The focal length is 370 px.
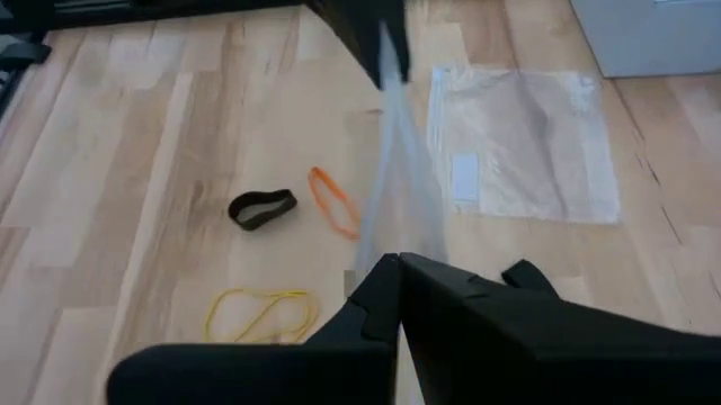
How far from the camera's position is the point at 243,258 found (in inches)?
11.52

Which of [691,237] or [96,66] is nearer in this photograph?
[691,237]

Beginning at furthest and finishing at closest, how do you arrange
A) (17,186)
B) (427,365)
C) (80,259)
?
1. (17,186)
2. (80,259)
3. (427,365)

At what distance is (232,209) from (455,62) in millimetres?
261

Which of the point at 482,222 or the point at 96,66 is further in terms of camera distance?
the point at 96,66

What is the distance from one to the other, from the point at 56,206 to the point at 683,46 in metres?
0.57

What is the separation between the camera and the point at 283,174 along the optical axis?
0.33m

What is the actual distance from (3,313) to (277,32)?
1.192 feet

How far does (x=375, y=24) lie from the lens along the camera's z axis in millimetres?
100

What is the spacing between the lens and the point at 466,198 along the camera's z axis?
0.985 ft

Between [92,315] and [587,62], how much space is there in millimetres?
494

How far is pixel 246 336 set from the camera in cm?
26.4

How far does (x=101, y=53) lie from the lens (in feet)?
1.39

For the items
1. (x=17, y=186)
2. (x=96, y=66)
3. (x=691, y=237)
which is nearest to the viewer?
(x=691, y=237)

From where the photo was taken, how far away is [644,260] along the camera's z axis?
266mm

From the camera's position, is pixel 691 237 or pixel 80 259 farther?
pixel 80 259

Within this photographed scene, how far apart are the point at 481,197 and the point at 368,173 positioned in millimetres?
97

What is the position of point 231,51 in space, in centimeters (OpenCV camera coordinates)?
(-14.7, -17.2, 40.8)

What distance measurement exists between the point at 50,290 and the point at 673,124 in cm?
54.4

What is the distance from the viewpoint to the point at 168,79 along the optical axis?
1.298ft

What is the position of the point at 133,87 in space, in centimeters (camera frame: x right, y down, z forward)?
(-24.9, -12.8, 39.4)

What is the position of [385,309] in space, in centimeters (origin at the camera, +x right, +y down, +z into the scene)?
(0.4, 1.9, 6.7)

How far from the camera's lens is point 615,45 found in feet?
1.08
